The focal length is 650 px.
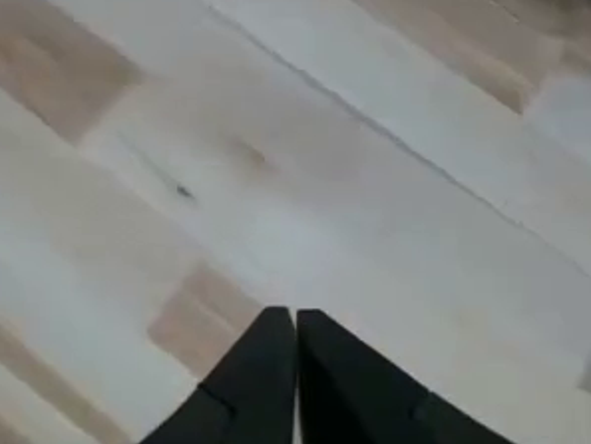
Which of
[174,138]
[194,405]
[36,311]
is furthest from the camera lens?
[174,138]

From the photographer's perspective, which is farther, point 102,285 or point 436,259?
point 436,259

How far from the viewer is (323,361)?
8.4cm

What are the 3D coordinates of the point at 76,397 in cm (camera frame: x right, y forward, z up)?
(-8.5, 24.5, -6.8)

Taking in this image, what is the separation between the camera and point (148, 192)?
0.880 ft

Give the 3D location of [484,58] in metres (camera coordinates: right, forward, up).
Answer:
(0.085, 0.304, 0.074)

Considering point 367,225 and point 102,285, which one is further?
point 367,225

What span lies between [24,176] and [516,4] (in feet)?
0.774

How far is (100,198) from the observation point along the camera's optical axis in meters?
0.265

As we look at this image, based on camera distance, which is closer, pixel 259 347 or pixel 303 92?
pixel 259 347

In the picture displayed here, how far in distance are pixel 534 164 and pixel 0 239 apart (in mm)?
230

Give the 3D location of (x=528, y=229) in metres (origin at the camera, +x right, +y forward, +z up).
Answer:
(0.098, 0.287, -0.003)

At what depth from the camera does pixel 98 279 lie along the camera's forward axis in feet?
0.843

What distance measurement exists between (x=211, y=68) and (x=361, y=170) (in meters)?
0.079

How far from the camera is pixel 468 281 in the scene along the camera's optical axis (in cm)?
27.8

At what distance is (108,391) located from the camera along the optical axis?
0.247m

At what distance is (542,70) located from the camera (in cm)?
30.7

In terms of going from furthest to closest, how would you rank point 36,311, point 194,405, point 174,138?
point 174,138 > point 36,311 > point 194,405

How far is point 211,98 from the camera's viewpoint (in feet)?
0.924

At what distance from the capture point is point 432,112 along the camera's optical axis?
29.4 cm

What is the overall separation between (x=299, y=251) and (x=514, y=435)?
11.1 cm

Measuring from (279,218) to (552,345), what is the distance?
4.85 inches
